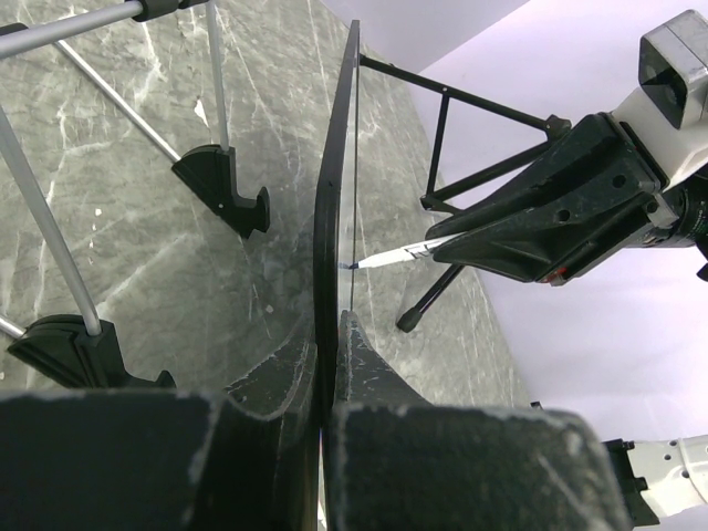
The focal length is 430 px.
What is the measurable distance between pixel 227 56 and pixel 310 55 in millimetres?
181

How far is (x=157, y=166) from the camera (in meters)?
0.277

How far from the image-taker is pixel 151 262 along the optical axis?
248mm

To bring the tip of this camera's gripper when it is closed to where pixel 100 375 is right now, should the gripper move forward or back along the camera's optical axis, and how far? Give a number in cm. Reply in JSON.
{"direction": "forward", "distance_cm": 2.7}

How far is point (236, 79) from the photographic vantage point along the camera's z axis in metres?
0.388

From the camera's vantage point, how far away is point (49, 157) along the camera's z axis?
22.1 centimetres

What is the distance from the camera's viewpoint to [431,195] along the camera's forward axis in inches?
24.96

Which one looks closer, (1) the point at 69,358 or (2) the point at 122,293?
(1) the point at 69,358

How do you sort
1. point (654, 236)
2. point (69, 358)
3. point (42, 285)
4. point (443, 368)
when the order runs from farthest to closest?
point (443, 368)
point (654, 236)
point (42, 285)
point (69, 358)

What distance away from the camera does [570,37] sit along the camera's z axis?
766 millimetres

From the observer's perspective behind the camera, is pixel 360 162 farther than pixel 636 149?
Yes

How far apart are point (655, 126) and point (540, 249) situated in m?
0.091

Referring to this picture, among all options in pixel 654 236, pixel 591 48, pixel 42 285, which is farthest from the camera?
pixel 591 48

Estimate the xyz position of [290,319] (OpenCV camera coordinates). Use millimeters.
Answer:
(-47, 39, 329)

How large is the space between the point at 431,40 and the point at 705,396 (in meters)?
0.786

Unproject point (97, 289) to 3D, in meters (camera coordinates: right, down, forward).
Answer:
(-0.129, 0.011, 0.217)

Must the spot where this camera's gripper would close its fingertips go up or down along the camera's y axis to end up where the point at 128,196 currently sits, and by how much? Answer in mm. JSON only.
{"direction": "up", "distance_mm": 60}

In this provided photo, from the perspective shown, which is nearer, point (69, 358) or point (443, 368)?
point (69, 358)

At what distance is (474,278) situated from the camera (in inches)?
30.60

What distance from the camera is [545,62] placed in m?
0.788

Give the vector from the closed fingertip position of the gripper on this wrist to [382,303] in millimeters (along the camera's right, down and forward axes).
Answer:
(37, 20, 310)

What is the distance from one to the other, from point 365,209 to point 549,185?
0.268 metres

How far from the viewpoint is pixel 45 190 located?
0.214 m

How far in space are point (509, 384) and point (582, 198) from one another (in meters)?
0.543

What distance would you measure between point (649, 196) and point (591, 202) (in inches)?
1.14

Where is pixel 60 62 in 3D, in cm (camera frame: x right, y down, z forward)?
(-16.8, -11.9, 24.7)

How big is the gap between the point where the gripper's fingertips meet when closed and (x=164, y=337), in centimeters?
13.3
